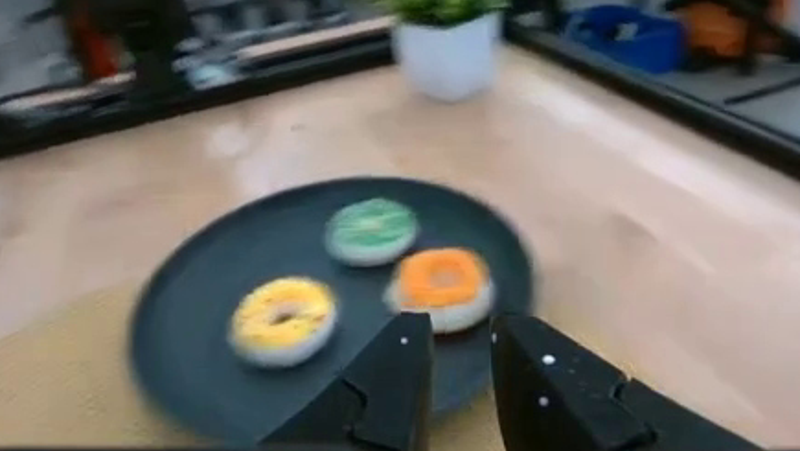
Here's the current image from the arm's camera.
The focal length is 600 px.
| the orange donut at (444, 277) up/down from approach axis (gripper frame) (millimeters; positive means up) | -68 |
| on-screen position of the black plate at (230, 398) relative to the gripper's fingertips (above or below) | below |
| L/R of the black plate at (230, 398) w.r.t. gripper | left |
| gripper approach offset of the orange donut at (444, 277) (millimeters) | 162 |
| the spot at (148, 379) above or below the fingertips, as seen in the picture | below |
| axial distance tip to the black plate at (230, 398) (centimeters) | 11.8 |
